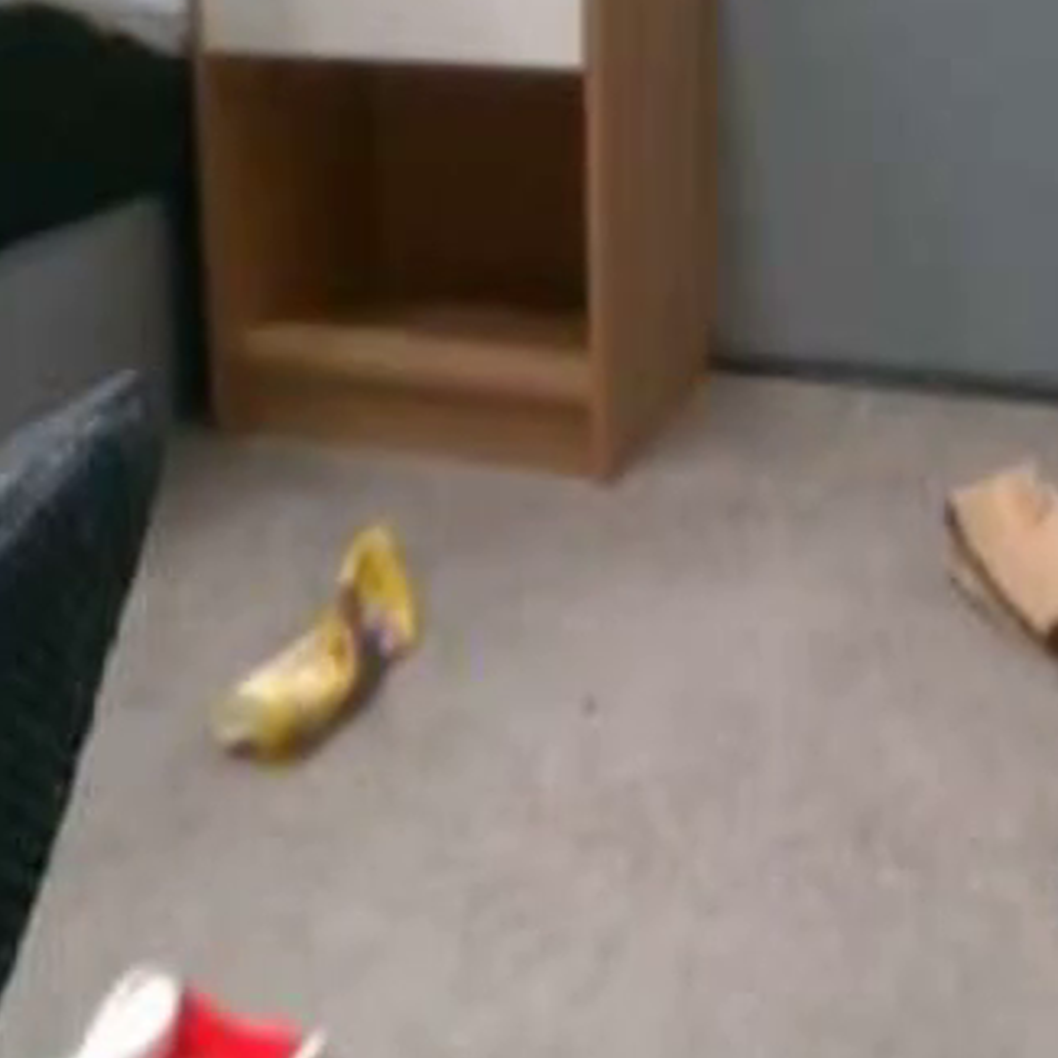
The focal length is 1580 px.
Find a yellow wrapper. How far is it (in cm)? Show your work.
Position in the image: (365, 634)
Edges: (249, 755), (405, 568)
Span in the image = √((405 − 249)² + (755 − 568)²) = 244 px
Actual span ≈ 15.5 cm
Depth = focal length × actual span ÷ span in the image = 1580 × 15.5 ÷ 244 = 100.4 cm
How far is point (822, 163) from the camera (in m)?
1.58
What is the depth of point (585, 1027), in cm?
74.9
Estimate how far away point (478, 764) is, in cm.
96.6
